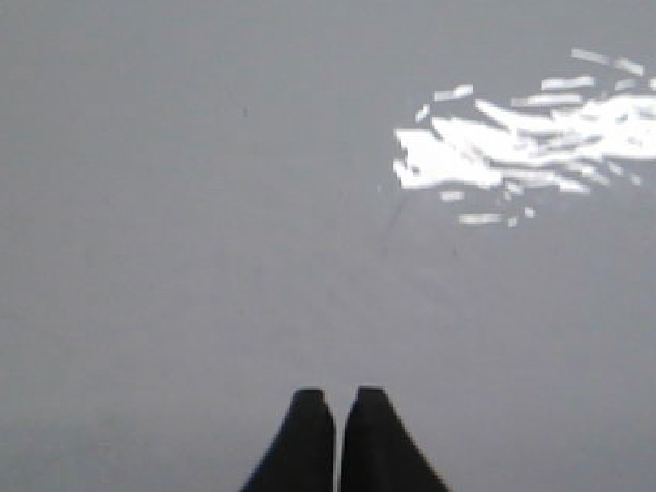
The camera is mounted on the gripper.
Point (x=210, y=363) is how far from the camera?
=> about 20.6 cm
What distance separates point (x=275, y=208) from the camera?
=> about 21.7 cm
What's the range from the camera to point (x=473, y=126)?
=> about 22.0 cm
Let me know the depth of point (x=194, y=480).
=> about 19.8 cm
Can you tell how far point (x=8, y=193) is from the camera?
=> about 22.3 cm
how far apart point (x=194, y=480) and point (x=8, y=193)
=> about 9.7 cm
